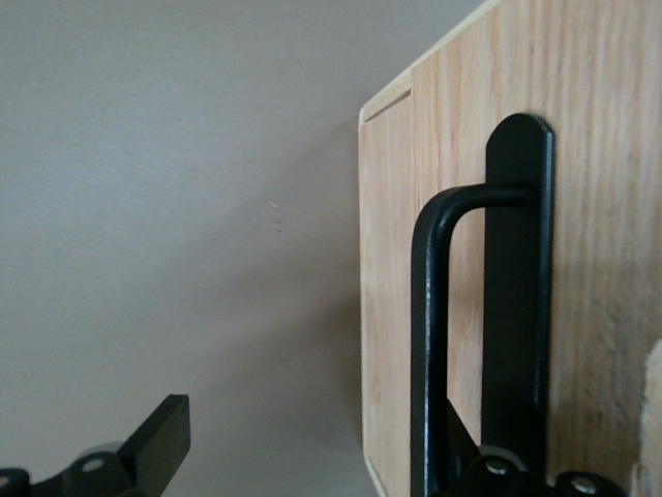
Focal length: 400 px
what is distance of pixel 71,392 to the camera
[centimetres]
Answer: 32.2 centimetres
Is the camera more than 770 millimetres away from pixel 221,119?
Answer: no
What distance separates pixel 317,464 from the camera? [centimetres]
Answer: 37.9 centimetres
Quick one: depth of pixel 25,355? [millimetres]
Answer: 311 millimetres
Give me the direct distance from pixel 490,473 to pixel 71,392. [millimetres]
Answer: 342 millimetres
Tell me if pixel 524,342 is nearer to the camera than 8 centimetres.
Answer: no
